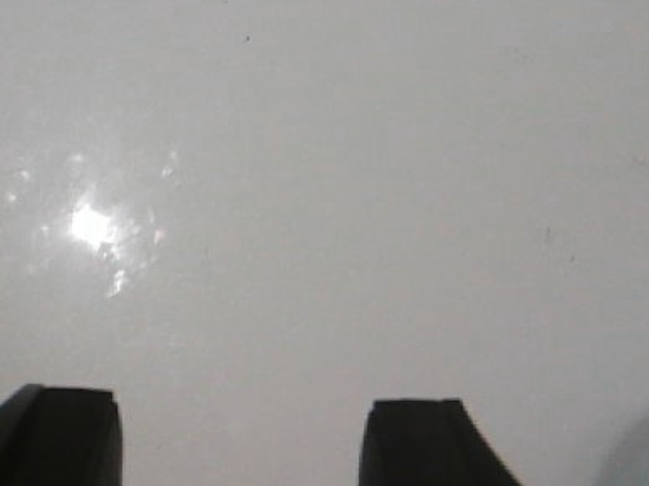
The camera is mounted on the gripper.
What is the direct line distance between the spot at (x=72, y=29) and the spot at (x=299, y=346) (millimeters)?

238

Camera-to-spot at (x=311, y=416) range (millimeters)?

414

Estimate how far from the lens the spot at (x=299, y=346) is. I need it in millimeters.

428

